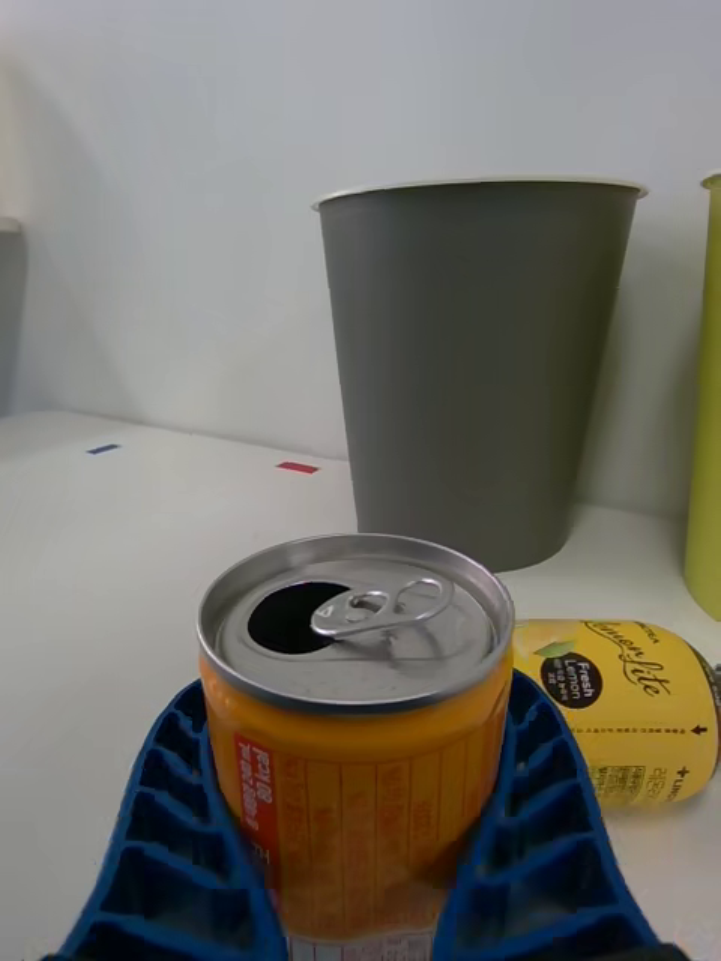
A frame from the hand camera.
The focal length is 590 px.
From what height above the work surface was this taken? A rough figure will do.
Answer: roughly 19 cm
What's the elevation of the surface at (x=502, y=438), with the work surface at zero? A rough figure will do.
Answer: roughly 9 cm
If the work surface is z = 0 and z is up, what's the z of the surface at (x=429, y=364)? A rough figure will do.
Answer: roughly 14 cm
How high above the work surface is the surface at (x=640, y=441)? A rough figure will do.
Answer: roughly 6 cm
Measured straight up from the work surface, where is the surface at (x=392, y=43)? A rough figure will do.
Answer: roughly 36 cm
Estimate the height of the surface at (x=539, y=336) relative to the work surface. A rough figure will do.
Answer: roughly 15 cm
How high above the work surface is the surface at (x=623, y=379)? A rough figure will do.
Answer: roughly 11 cm
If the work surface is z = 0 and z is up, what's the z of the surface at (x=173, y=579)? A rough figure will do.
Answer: roughly 0 cm
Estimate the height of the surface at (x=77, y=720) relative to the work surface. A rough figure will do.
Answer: roughly 0 cm
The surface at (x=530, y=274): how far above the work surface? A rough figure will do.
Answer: roughly 19 cm
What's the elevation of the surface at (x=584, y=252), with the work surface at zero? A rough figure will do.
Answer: roughly 20 cm
